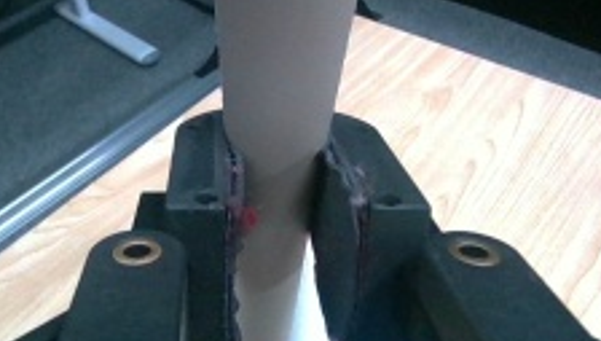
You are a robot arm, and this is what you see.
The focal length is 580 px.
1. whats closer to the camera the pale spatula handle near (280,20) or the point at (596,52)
pale spatula handle near (280,20)
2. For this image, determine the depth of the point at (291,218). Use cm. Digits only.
10.2
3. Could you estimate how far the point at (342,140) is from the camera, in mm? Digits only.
98
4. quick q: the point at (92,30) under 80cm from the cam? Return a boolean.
False
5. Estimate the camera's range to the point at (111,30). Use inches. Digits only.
63.5
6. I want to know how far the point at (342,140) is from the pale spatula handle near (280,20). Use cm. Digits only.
3.0
